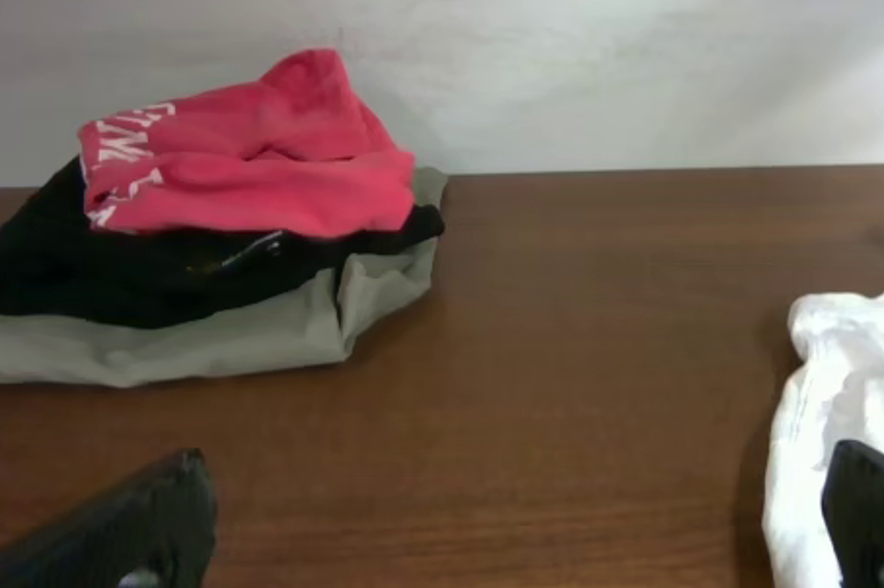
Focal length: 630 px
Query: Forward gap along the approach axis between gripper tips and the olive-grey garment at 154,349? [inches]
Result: 9.3 inches.
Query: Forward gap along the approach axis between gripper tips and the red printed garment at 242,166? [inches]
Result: 12.7 inches.
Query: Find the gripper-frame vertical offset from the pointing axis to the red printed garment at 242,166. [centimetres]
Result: Down 5.7 centimetres.
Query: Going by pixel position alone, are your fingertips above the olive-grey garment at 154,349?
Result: No.
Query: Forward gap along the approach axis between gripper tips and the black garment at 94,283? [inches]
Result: 10.5 inches.
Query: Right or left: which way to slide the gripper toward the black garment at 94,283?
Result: Left.
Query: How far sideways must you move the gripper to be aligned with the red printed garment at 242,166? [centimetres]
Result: Left 18.4 centimetres.
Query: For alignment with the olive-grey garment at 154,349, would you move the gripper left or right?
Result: Left.
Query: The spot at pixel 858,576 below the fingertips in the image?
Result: Yes.
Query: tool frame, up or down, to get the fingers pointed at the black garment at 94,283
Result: Down.
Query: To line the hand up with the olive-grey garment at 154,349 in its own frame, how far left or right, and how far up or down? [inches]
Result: Left 8.6 inches, down 5.5 inches.
